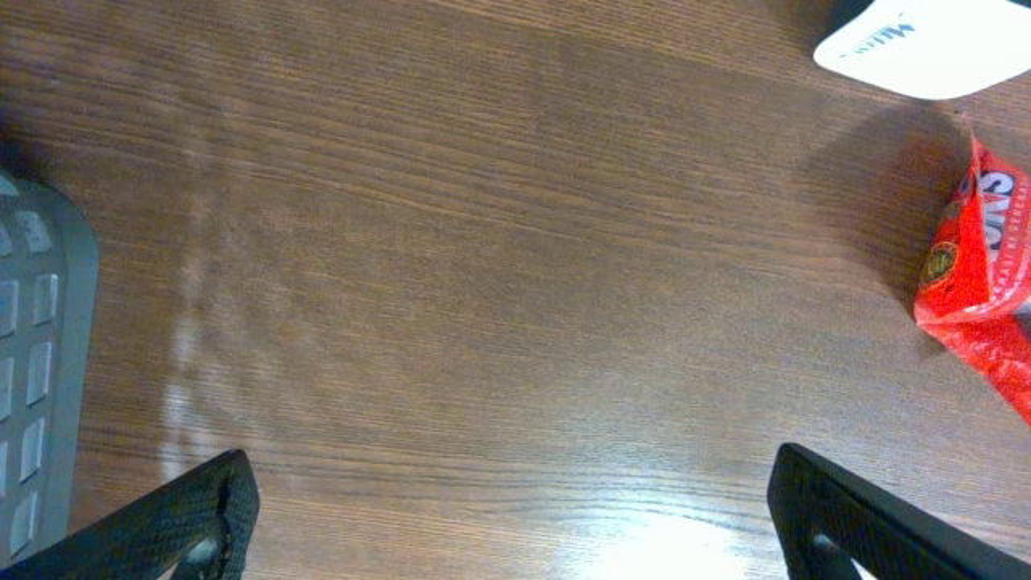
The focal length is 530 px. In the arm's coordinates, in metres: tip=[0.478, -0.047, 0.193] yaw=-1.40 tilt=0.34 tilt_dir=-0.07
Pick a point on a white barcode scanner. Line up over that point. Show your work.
White barcode scanner: pixel (931, 49)
Where the gripper would land: (485, 306)
Gap right in the image: about 0.212 m
Gap up in the image: about 0.132 m
Image right, in the arm's axes = (cos(yaw), sin(yaw)) = (cos(-1.40), sin(-1.40)) = (0.170, -0.985)
Image up, in the arm's axes = (-sin(yaw), cos(yaw)) = (0.985, 0.170)
Move = gap right * image right + gap up * image up = 0.212 * (0.170, -0.985) + 0.132 * (0.985, 0.170) = (0.166, -0.186) m
New position = tip + move = (0.478, -0.047) + (0.166, -0.186) = (0.644, -0.233) m
Length of the move = sqrt(0.166^2 + (-0.186)^2) = 0.249 m
Lined up before moving (within 0.02 m)? 0.249 >= 0.02, so no
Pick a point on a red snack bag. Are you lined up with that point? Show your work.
Red snack bag: pixel (972, 308)
Where the gripper would land: (485, 306)
Gap right in the image: about 0.268 m
Gap up in the image: about 0.004 m
Image right, in the arm's axes = (cos(yaw), sin(yaw)) = (cos(-1.40), sin(-1.40)) = (0.170, -0.985)
Image up, in the arm's axes = (-sin(yaw), cos(yaw)) = (0.985, 0.170)
Move = gap right * image right + gap up * image up = 0.268 * (0.170, -0.985) + 0.004 * (0.985, 0.170) = (0.050, -0.263) m
New position = tip + move = (0.478, -0.047) + (0.050, -0.263) = (0.528, -0.310) m
Length of the move = sqrt(0.050^2 + (-0.263)^2) = 0.268 m
Lined up (within 0.02 m)? 0.268 >= 0.02, so no
